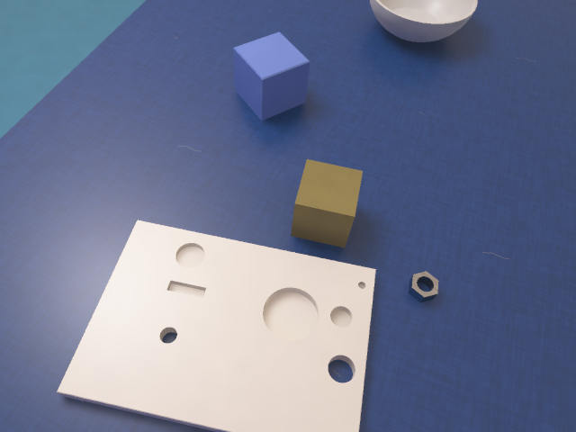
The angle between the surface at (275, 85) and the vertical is 0 deg.
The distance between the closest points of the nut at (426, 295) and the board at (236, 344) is 2.7 centimetres.
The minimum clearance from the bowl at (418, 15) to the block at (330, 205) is 21.7 centimetres.
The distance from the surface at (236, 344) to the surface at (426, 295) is 14.2 centimetres.
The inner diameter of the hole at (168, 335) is 1.1 centimetres.
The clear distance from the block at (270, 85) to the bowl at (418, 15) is 12.5 centimetres.
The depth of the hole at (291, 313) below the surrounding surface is 0.8 centimetres.
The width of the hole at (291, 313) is 4.0 centimetres.
